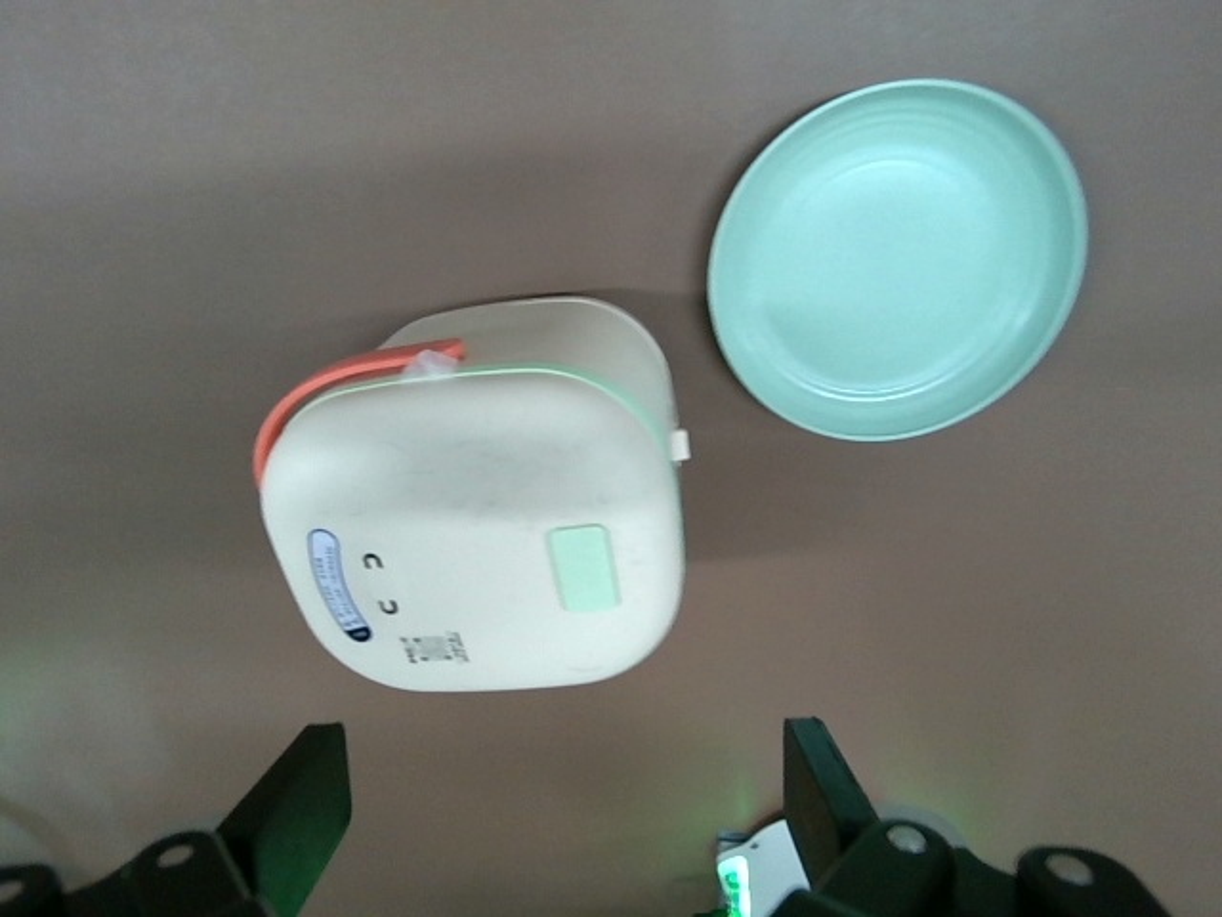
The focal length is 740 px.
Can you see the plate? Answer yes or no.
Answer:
Yes
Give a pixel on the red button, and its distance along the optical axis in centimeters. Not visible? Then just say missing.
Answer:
missing
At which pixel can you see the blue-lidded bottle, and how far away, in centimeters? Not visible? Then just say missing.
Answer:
missing
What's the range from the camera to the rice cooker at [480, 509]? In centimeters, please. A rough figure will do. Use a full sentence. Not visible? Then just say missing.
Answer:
The estimated depth of the rice cooker at [480, 509] from the camera is 31 centimetres.
